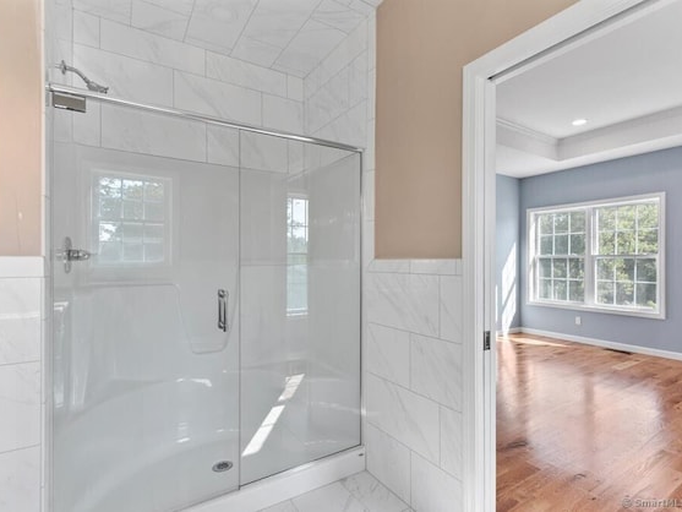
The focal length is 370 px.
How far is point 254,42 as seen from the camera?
2.39 metres

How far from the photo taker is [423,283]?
1707 millimetres

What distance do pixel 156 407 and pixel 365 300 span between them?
54.6 inches

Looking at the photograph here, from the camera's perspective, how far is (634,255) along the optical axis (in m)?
4.52

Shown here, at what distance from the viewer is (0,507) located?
122 cm

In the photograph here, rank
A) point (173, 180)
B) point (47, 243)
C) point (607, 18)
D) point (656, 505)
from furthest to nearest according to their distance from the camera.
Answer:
point (173, 180) → point (656, 505) → point (47, 243) → point (607, 18)

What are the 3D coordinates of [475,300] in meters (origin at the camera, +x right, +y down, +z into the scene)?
(0.53, 0.18, 1.44)

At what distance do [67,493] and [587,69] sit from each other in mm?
4126

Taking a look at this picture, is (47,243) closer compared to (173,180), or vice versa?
(47,243)

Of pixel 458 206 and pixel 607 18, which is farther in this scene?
pixel 458 206

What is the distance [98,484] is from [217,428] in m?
0.60

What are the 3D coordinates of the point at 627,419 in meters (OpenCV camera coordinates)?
(2.10, 1.20, 2.62)

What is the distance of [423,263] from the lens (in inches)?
67.3

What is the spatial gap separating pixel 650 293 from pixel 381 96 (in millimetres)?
4464

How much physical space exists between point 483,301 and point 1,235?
166cm

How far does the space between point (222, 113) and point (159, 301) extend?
132 centimetres

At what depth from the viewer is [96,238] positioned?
217 cm

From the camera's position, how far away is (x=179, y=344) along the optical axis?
2.39 m

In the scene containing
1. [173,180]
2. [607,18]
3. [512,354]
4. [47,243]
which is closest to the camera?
[607,18]

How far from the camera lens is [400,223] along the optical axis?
6.11 ft

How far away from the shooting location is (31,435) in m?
1.26

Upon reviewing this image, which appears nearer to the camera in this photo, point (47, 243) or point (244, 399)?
point (47, 243)

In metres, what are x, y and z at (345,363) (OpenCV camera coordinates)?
(0.03, 0.64, 2.22)
